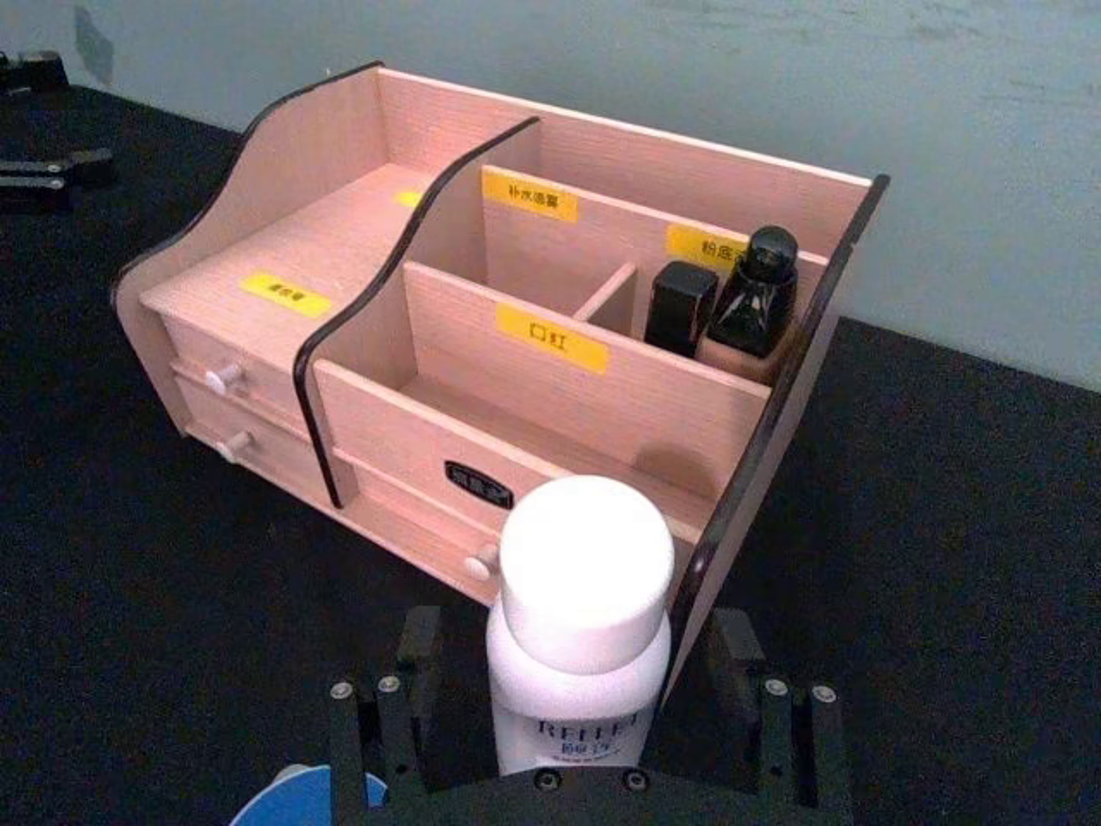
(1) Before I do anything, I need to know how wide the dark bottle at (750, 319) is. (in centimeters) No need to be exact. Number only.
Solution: 2
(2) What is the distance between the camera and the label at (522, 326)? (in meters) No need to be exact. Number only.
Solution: 0.27
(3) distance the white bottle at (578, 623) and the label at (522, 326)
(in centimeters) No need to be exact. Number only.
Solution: 16
